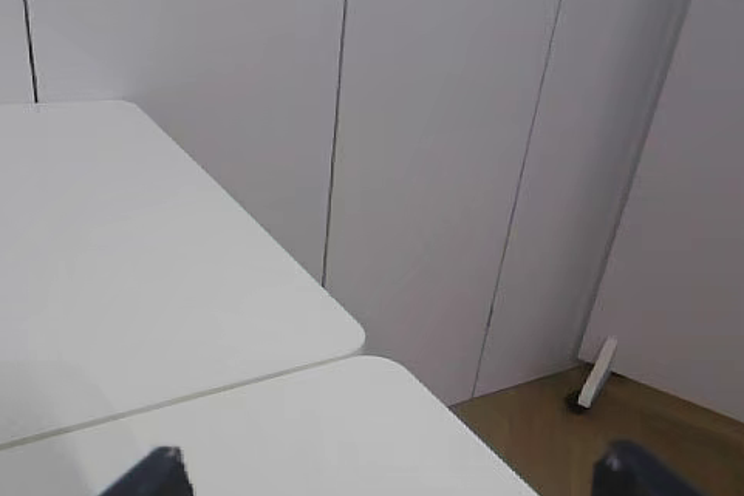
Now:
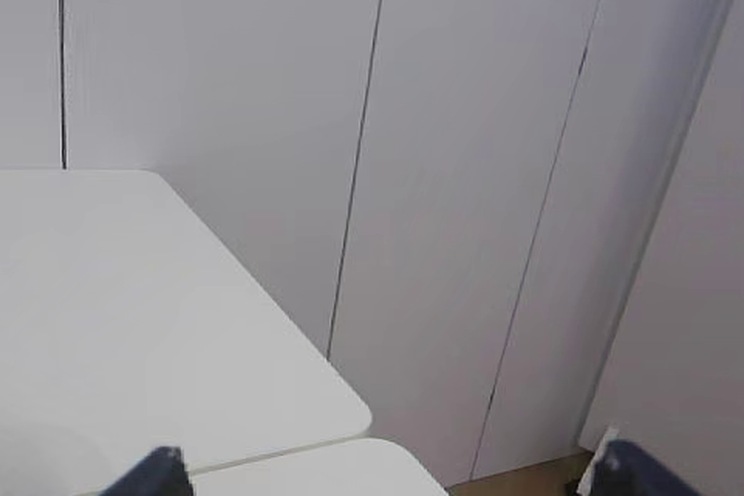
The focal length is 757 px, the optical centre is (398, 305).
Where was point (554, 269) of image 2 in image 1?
[548, 183]
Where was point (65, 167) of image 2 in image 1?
[37, 101]
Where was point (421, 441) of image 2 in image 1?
[421, 363]
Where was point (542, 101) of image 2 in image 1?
[528, 5]
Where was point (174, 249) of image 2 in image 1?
[154, 179]
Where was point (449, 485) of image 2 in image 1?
[452, 403]
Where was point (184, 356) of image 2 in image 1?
[172, 285]
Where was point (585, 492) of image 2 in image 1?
[586, 403]
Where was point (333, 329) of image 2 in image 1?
[326, 256]
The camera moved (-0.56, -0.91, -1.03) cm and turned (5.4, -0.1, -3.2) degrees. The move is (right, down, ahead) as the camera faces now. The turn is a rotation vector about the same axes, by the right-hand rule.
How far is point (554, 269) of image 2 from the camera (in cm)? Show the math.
Same point in image 1: (548, 183)
Lens distortion: small
Without the rotation = (548, 183) rotated by (-5.4, 0.1, 3.2) degrees = (552, 264)
Shift in y = 264 - 269 = -5 px, too small to triangulate
Depth by eye ≈ 147.8 cm
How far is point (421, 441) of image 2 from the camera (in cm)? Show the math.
Same point in image 1: (421, 363)
Lens distortion: small
Without the rotation = (421, 363) rotated by (-5.4, 0.1, 3.2) degrees = (417, 437)
Shift in x = 417 - 421 = -4 px, too small to triangulate
Depth by eye ≈ 152.9 cm
